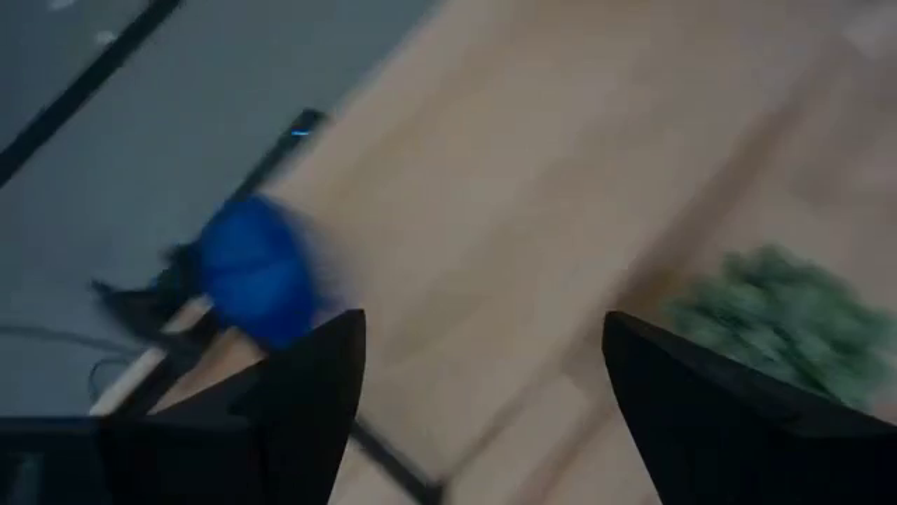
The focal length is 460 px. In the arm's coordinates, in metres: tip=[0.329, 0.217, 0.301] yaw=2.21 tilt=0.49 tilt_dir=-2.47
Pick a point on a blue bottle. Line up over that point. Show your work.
Blue bottle: pixel (259, 270)
Going straight down, the gripper lands at: (475, 327)
Offset right in the picture ≈ -0.088 m
Offset up in the picture ≈ 0.024 m
Picture right, in the arm's axes = (cos(yaw), sin(yaw)) = (cos(2.21), sin(2.21)) = (-0.597, 0.803)
Picture up, in the arm's axes = (-sin(yaw), cos(yaw)) = (-0.803, -0.597)
Move = offset right × picture right + offset up × picture up = -0.088 × (-0.597, 0.803) + 0.024 × (-0.803, -0.597) = (0.033, -0.085) m
Goal = tip + move = (0.329, 0.217) + (0.033, -0.085) = (0.362, 0.132) m
Distance to move = √(0.033² + (-0.085)²) = 0.091 m
Already lined up (within 0.02 m)? 0.091 ≥ 0.02, so no
